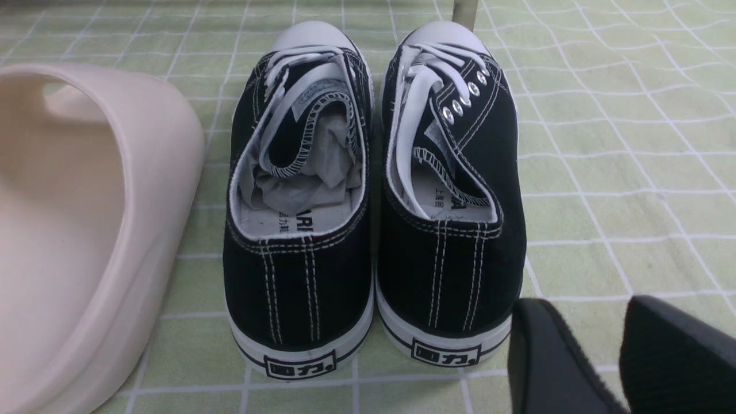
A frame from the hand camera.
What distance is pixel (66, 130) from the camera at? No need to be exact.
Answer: 34 cm.
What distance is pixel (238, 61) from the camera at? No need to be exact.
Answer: 45 cm.
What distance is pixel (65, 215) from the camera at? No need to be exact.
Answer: 29 cm.
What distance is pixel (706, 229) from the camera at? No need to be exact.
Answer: 32 cm.
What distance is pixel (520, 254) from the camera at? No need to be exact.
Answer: 22 cm.
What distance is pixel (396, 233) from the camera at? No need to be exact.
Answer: 22 cm.
